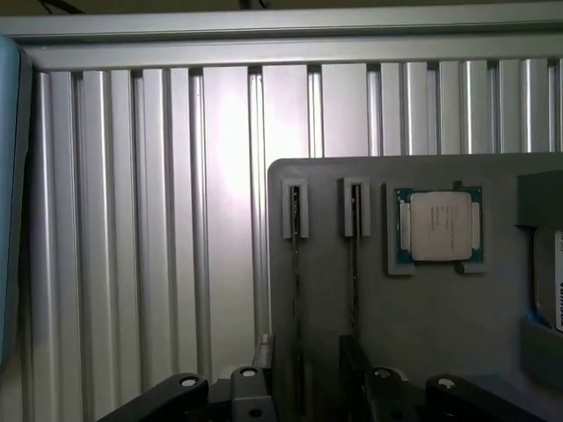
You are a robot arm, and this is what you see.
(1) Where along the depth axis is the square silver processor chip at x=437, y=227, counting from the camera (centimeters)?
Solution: Approx. 20.9 cm.
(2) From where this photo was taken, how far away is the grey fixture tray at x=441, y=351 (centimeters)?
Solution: Approx. 22.4 cm.
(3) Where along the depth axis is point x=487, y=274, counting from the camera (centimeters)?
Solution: Approx. 22.3 cm.
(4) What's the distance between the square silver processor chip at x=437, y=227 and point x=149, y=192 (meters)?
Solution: Approx. 0.186 m.
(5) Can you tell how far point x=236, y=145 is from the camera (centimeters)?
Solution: Approx. 23.3 cm.
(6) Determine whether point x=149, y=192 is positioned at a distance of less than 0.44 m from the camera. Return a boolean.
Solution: True
